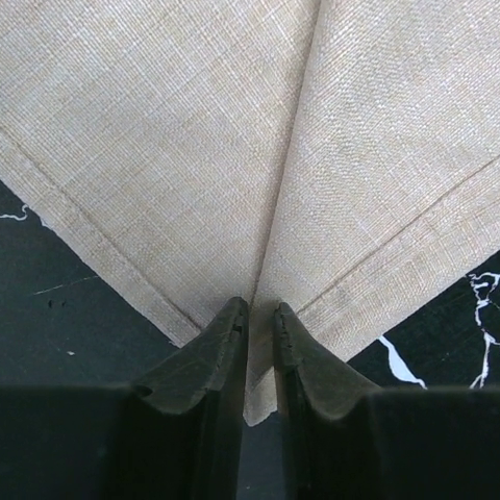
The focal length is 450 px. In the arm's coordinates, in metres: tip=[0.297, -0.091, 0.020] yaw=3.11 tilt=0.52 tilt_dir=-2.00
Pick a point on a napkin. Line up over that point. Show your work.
Napkin: at (198, 135)
Spot straight below the gripper: (258, 307)
Gap right in the picture ≈ -0.017 m
Gap up in the picture ≈ 0.055 m
Picture right, in the arm's axes = (cos(yaw), sin(yaw)) = (cos(3.11), sin(3.11)) = (-1.000, 0.032)
Picture up, in the arm's axes = (-sin(yaw), cos(yaw)) = (-0.032, -1.000)
Move = gap right × picture right + gap up × picture up = -0.017 × (-1.000, 0.032) + 0.055 × (-0.032, -1.000) = (0.015, -0.056) m
Target = tip + move = (0.297, -0.091) + (0.015, -0.056) = (0.312, -0.147) m
Length of the move = √(0.015² + (-0.056)²) = 0.058 m
Lined up already (within 0.02 m)? 0.058 ≥ 0.02, so no
